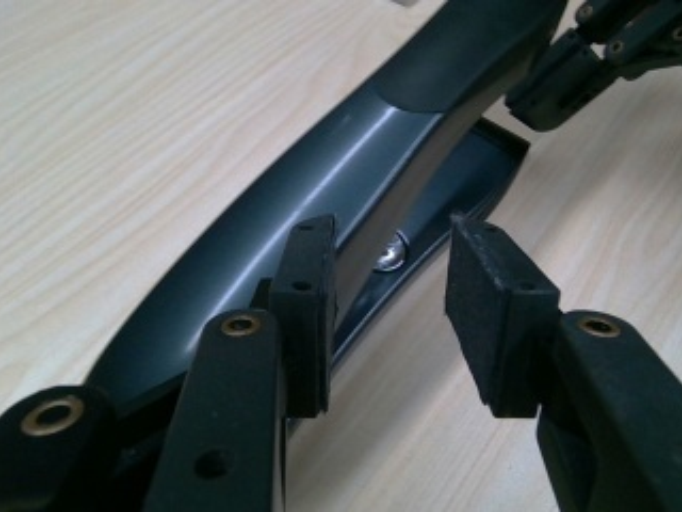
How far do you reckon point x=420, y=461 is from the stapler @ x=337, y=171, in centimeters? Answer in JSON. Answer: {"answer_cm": 10.9}
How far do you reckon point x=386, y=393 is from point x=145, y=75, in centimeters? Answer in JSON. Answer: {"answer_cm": 23.1}
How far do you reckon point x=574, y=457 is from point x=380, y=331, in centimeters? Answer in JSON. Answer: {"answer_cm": 12.6}
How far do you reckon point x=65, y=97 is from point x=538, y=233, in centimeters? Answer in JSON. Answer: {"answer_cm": 27.0}
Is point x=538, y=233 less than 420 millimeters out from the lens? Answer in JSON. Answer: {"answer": true}
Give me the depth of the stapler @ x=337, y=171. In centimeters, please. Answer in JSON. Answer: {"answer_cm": 12.8}
